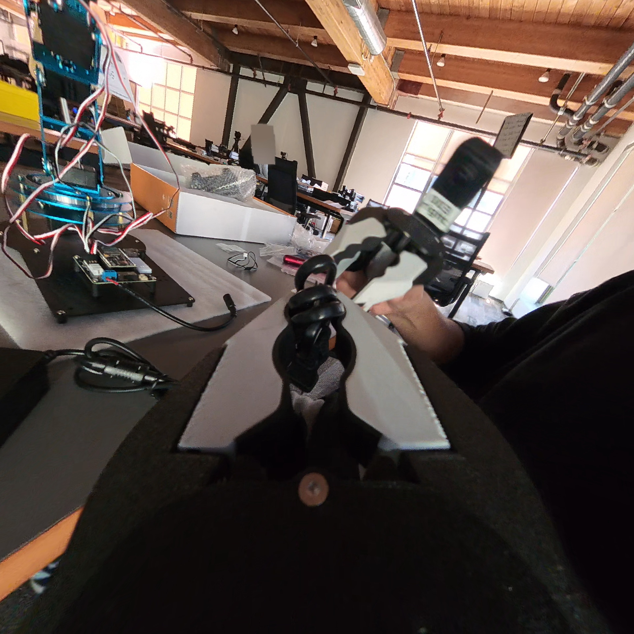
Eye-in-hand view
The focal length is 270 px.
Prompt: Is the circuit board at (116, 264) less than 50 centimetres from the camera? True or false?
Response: true

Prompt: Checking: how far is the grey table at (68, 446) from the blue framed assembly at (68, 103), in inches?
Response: 17.4 inches

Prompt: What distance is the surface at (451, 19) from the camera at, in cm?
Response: 367.1 centimetres

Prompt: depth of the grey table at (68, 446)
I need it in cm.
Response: 16.4 centimetres

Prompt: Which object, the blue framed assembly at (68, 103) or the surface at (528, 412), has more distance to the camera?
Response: the blue framed assembly at (68, 103)

